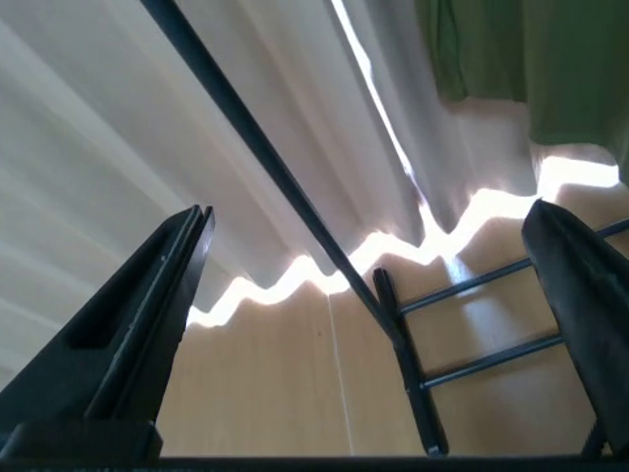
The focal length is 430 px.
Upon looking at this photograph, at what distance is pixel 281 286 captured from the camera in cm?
110.8

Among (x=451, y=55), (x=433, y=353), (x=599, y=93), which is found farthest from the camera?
(x=433, y=353)

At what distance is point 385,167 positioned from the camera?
31.17 inches

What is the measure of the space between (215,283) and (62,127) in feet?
1.684

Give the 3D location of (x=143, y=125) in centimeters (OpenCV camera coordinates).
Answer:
(-28.4, -18.4, 71.7)

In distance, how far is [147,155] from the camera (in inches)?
29.67

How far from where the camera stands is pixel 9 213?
32.99 inches

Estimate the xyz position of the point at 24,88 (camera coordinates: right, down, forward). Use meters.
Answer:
(-0.446, -0.227, 0.668)

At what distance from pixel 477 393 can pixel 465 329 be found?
125mm

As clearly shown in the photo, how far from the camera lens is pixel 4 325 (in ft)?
3.569

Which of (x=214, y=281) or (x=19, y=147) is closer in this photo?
(x=19, y=147)

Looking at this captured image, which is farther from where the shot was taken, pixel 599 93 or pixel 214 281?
pixel 214 281

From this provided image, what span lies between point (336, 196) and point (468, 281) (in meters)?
0.331

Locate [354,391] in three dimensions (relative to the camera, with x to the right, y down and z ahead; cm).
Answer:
(8.2, 32.2, 88.0)

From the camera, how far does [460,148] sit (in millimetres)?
805

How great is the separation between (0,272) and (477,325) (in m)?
1.023

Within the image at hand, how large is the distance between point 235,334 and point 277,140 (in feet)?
1.857

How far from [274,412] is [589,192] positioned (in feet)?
2.709

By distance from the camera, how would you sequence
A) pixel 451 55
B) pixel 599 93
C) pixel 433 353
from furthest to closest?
pixel 433 353, pixel 451 55, pixel 599 93

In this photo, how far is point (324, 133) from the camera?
762 mm

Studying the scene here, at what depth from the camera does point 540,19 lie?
1.286ft

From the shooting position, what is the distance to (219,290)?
112.3 centimetres
